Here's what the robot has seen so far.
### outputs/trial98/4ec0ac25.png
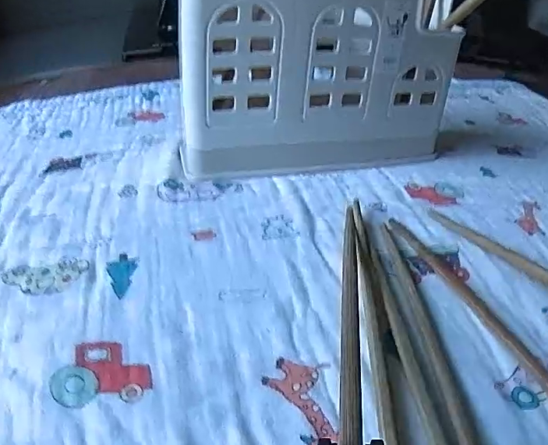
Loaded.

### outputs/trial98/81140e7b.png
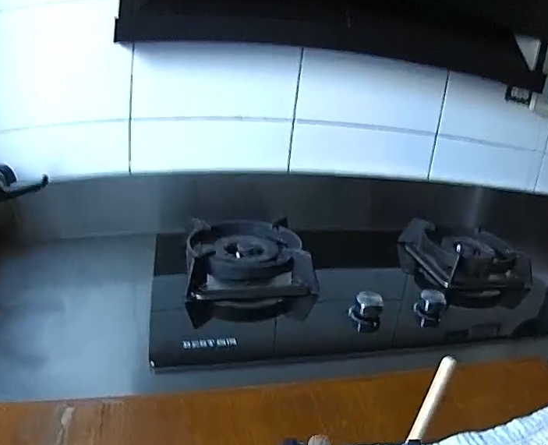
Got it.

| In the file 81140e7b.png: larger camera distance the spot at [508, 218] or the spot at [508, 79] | the spot at [508, 218] |
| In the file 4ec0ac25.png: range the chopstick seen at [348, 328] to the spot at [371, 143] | 0.17 m |
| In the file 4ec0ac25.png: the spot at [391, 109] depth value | 0.33 m |
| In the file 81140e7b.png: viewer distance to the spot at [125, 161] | 0.96 m |
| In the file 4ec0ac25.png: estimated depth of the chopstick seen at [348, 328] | 0.21 m |
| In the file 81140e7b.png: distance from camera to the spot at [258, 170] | 1.01 m |
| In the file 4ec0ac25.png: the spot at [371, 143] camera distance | 0.34 m |
